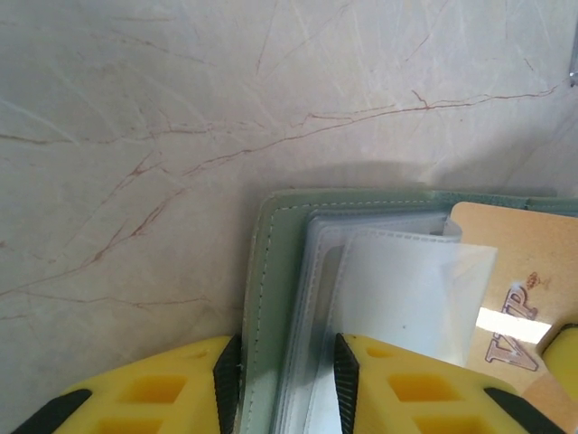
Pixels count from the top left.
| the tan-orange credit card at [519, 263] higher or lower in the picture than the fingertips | Higher. |
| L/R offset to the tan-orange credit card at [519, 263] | 7 cm to the right. |
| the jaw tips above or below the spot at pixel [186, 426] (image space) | Above. |
